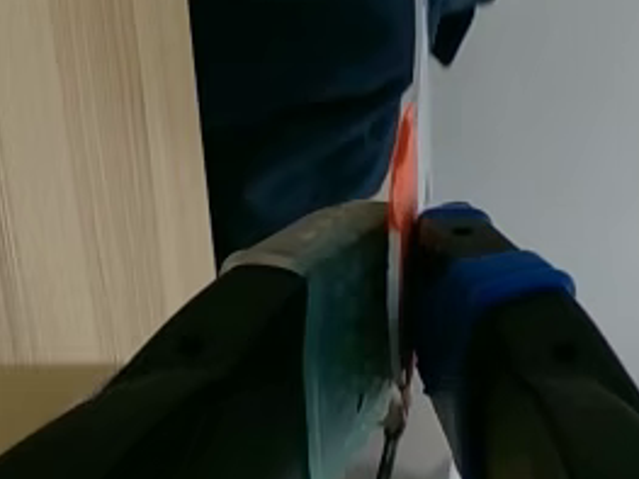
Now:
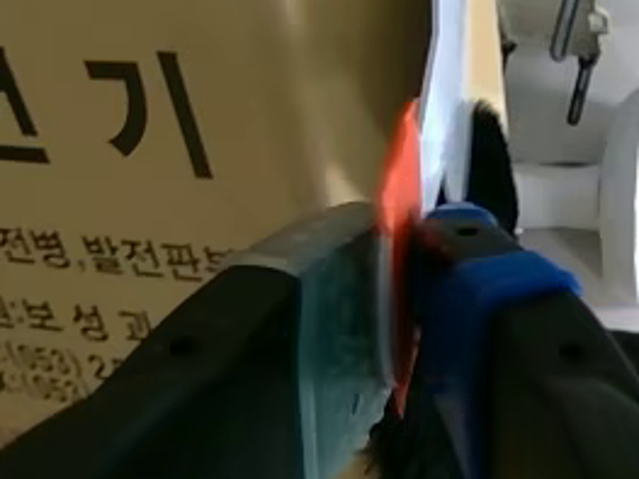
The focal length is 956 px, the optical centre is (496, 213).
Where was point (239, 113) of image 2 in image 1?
out of view
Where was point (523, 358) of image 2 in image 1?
on the gripper
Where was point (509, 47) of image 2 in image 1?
hidden
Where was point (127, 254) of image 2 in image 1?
out of view
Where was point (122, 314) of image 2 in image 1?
out of view
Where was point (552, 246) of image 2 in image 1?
out of view
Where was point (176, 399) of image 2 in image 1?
on the gripper
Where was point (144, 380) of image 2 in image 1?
on the gripper
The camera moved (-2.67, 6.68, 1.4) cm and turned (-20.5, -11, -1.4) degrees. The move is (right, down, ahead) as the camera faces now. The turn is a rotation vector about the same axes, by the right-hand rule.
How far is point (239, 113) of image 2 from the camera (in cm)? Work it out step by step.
Match in image 1: out of view, so can't triangulate
Depth by eye ≈ 13.4 cm
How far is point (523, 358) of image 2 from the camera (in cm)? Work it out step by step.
Match in image 1: it moves with the camera, so can't triangulate
Depth by eye ≈ 9.1 cm
